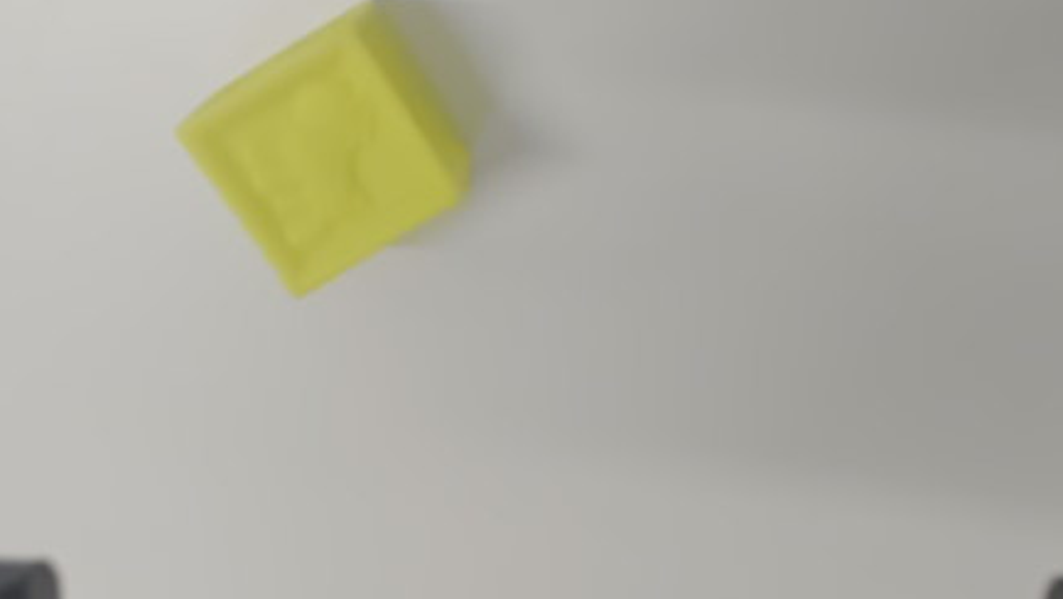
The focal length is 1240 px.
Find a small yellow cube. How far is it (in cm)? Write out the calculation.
Location: (332, 148)
Opposite edges: (234, 208), (431, 90)
Span in pixels = √((431 - 234)² + (208 - 90)²) = 230 px
Real span ≈ 6.4 cm
Distance from the camera = focal length × real span / span in pixels = 1240 × 6.4 / 230 = 34.5 cm
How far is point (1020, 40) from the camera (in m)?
0.365
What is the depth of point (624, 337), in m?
0.389
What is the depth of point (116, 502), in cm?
40.0
